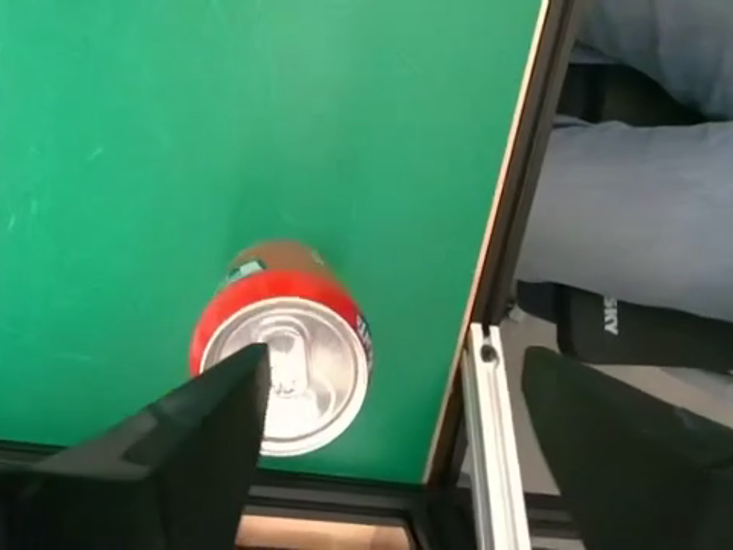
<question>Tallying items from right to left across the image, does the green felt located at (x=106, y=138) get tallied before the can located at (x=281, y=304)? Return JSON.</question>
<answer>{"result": "no"}</answer>
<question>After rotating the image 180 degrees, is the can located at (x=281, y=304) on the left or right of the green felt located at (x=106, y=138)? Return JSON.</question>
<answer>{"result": "left"}</answer>
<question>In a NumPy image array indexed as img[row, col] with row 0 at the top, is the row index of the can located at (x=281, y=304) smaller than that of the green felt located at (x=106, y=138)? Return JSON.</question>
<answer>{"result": "no"}</answer>
